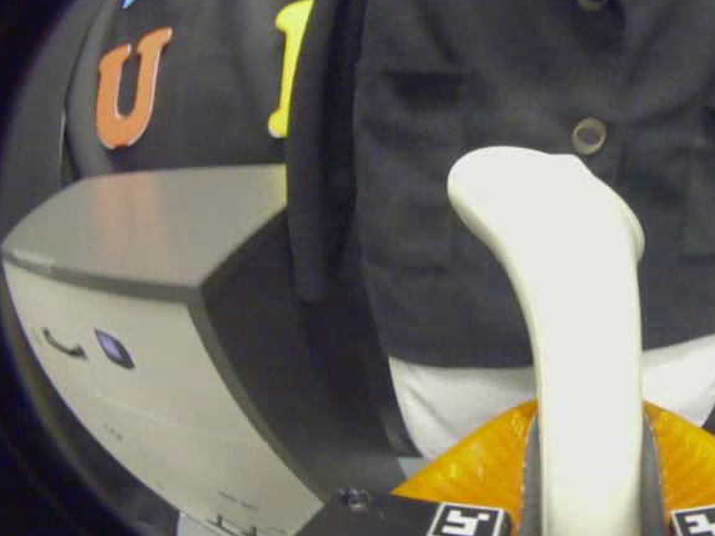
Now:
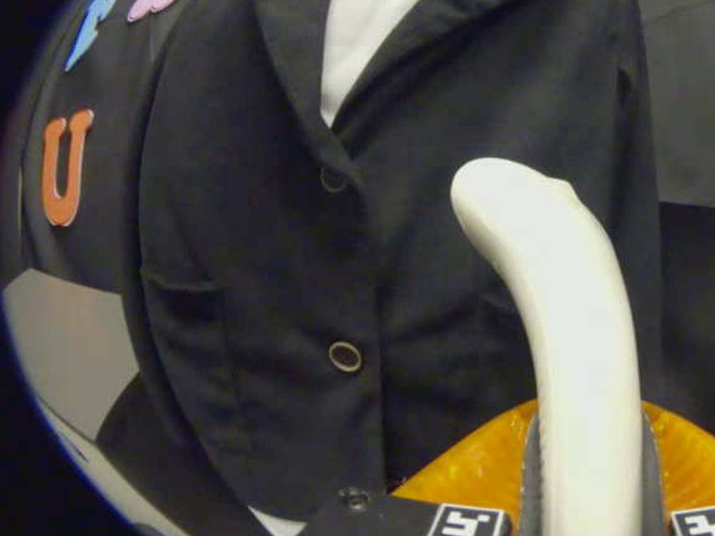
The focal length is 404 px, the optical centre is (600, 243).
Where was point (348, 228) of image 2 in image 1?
[608, 35]
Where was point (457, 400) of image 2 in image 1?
[670, 192]
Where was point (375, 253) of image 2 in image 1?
[626, 57]
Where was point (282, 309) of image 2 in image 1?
[536, 93]
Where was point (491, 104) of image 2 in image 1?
out of view
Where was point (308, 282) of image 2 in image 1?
[568, 71]
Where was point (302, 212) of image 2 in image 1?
[568, 18]
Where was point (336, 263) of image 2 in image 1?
[595, 59]
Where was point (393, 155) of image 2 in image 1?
out of view
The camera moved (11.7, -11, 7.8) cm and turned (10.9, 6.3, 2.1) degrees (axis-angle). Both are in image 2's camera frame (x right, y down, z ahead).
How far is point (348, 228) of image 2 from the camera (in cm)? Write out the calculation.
Match in image 1: (608, 35)
Lens distortion: too large to triangulate
Depth by eye: about 20.1 cm
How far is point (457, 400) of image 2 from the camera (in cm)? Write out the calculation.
Match in image 1: (670, 192)
Lens distortion: too large to triangulate
Depth by eye: about 24.4 cm
